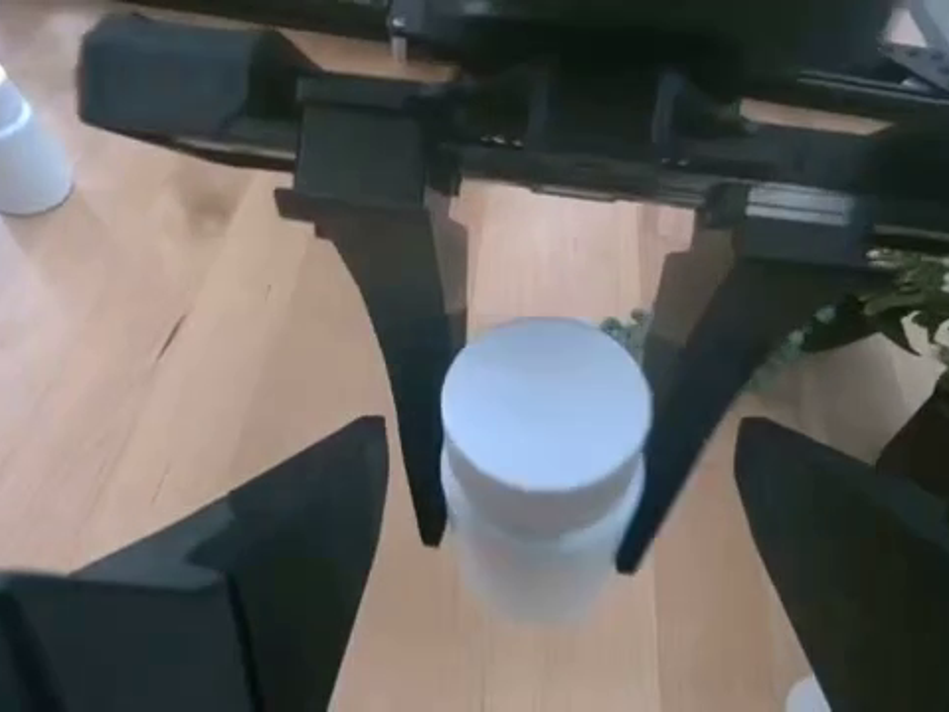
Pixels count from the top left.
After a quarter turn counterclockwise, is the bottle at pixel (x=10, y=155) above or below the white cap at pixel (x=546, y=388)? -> Below.
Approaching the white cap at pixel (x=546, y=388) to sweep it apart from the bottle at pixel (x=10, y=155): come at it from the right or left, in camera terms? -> Left.
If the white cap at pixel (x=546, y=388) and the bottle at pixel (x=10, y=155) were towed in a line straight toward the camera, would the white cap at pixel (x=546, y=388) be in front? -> Yes.
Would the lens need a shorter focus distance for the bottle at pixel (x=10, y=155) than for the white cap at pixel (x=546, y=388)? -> No.
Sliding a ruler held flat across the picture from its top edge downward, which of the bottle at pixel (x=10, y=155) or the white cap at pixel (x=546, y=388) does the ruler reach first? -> The bottle.
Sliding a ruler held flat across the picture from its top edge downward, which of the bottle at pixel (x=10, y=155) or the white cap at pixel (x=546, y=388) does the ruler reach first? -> The bottle.
